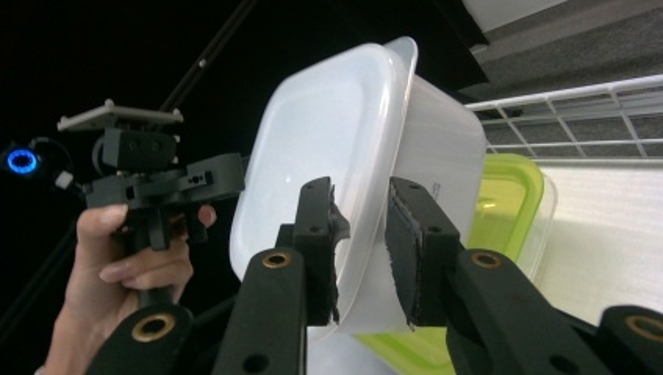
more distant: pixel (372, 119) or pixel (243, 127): pixel (243, 127)
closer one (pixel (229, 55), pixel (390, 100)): pixel (390, 100)
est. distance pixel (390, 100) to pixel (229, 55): 1.17 m
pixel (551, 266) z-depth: 0.17 m
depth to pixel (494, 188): 0.17 m
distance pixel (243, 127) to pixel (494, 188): 1.14 m
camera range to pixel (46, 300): 1.06 m
